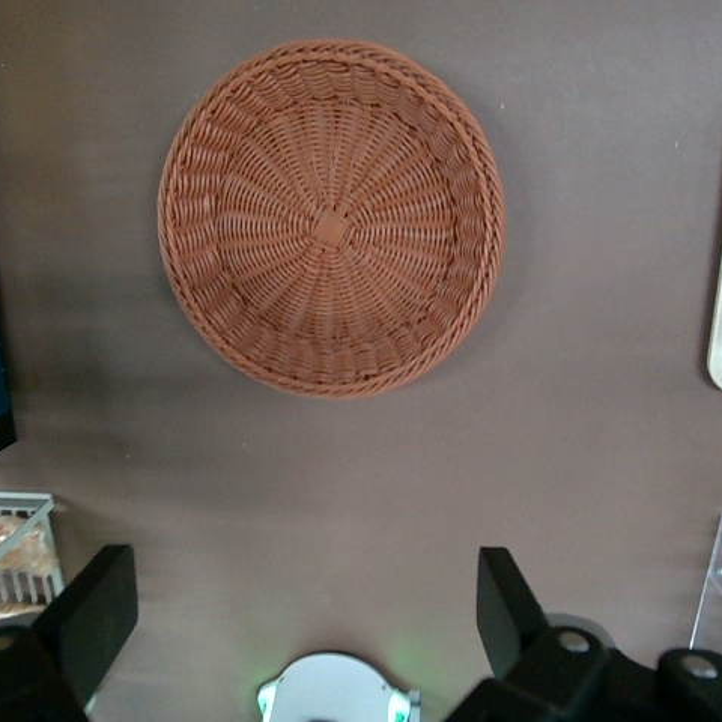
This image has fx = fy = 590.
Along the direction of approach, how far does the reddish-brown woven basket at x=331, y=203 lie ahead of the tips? It's 0.381 meters.
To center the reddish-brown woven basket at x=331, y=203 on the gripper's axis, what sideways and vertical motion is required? It's 0.006 meters to the left and 0.138 meters up in the gripper's frame.
